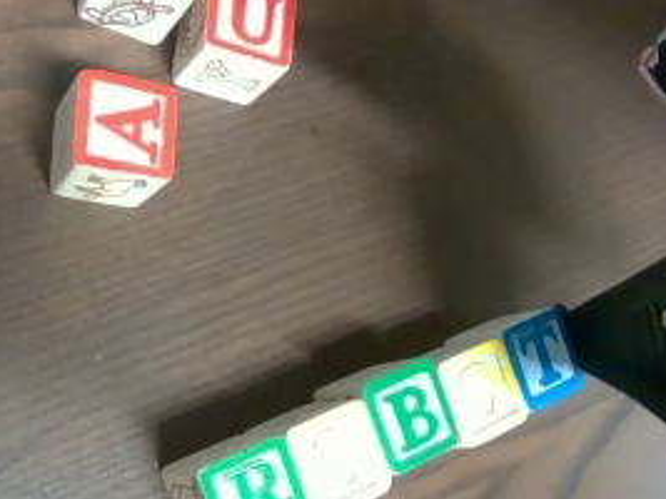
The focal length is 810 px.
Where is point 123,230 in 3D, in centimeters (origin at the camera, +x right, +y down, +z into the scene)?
(-6.8, -0.6, 25.5)

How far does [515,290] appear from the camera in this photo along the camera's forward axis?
13.33 inches

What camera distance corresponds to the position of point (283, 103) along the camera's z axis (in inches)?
11.80

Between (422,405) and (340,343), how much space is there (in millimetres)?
40

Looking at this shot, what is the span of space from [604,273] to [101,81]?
23.4 cm

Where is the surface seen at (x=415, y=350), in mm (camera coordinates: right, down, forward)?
(29, 38, 306)

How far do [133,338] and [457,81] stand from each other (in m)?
0.177

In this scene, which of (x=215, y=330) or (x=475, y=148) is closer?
(x=215, y=330)

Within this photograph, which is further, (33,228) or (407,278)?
(407,278)

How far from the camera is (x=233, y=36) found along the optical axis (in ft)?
0.846

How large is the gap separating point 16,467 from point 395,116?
0.632 feet

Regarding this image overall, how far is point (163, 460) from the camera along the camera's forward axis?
0.245m

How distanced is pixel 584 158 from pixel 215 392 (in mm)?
206

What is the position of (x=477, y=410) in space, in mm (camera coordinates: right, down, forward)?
(46, 53, 276)

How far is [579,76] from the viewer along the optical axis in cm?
38.8

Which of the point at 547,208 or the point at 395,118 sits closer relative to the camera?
the point at 395,118

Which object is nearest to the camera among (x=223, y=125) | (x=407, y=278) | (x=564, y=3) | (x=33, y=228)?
(x=33, y=228)

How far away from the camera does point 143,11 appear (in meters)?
0.256

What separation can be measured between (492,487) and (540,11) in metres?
0.208

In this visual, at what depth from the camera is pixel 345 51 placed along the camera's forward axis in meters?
0.320

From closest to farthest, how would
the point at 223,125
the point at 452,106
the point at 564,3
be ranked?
1. the point at 223,125
2. the point at 452,106
3. the point at 564,3

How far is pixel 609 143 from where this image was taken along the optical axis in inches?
15.29

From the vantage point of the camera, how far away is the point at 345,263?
0.298 m
